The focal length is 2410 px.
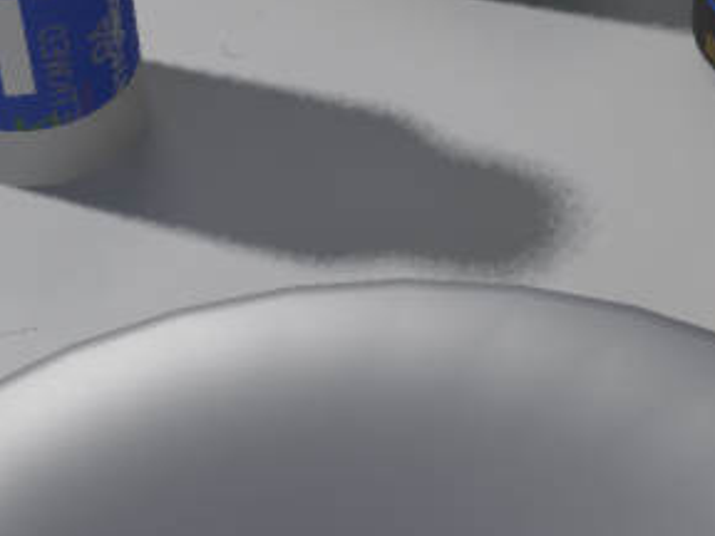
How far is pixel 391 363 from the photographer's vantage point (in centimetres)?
42.6

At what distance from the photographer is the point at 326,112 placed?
49.3cm

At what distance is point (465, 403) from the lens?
420 millimetres

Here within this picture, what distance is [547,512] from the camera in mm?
409
